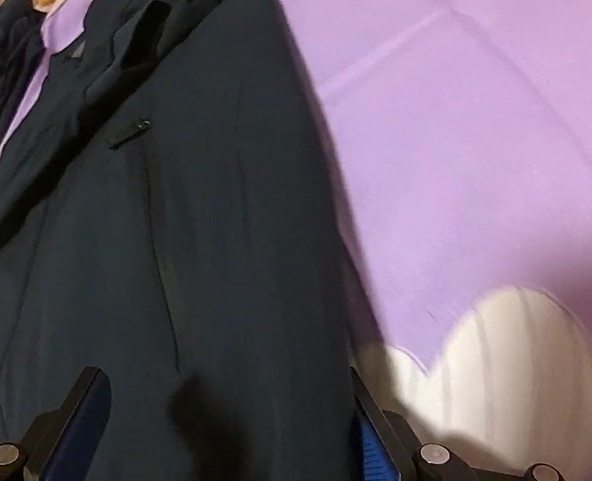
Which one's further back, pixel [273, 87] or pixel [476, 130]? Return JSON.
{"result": "pixel [273, 87]"}
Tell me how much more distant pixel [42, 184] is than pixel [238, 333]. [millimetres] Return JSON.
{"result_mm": 188}
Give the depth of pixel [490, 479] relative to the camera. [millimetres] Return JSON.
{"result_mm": 70}
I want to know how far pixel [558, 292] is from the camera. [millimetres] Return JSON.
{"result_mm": 86}
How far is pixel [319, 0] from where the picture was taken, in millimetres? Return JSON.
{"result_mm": 191}
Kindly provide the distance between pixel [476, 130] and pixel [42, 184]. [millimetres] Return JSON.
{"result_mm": 349}
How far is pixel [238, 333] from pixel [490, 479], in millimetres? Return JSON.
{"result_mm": 89}
